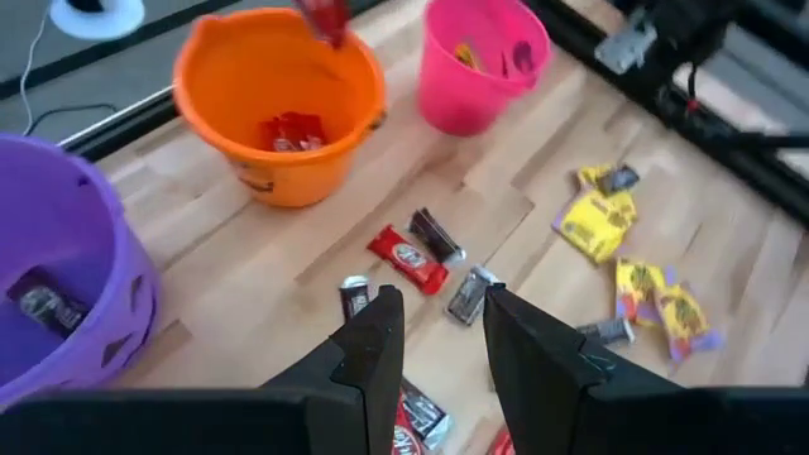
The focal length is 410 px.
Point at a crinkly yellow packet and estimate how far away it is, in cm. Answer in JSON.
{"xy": [692, 335], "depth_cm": 44.9}
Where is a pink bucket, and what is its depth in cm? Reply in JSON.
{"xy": [464, 94], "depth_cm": 44.7}
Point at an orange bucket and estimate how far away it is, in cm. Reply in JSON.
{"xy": [257, 71], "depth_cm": 39.4}
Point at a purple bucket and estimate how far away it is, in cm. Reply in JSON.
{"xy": [66, 233], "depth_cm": 34.2}
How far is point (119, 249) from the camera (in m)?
0.250
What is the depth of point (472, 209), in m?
0.478
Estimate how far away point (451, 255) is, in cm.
43.0
